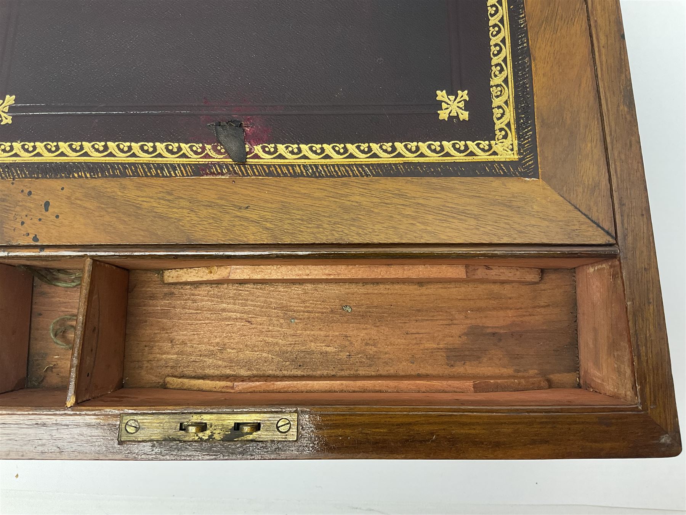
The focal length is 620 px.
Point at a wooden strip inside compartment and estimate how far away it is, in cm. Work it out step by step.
Position in the image: (356, 384)
Opposite edges: (164, 384), (546, 384)
Apparent span = 546 − 164 = 382 px
Real span ≈ 15.5 cm
Depth = focal length × real span ÷ apparent span = 620 × 15.5 ÷ 382 = 25.2 cm
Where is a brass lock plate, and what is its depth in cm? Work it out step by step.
Position in the image: (209, 426)
Opposite edges: (120, 428), (297, 426)
Apparent span = √((297 − 120)² + (428 − 426)²) = 177 px
Real span ≈ 6.3 cm
Depth = focal length × real span ÷ apparent span = 620 × 6.3 ÷ 177 = 22.1 cm
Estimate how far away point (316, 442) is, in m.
0.219
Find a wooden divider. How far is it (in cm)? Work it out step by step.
Position in the image: (99, 332)
Opposite edges: (90, 398), (108, 265)
Apparent span = √((108 − 90)² + (398 − 265)²) = 134 px
Real span ≈ 5.2 cm
Depth = focal length × real span ÷ apparent span = 620 × 5.2 ÷ 134 = 24.1 cm
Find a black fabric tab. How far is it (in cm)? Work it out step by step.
Position in the image: (231, 139)
Opposite edges: (221, 121), (244, 162)
Apparent span = √((244 − 221)² + (162 − 121)²) = 47 px
Real span ≈ 1.7 cm
Depth = focal length × real span ÷ apparent span = 620 × 1.7 ÷ 47 = 22.4 cm
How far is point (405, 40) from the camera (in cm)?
24.2
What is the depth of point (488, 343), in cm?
26.6
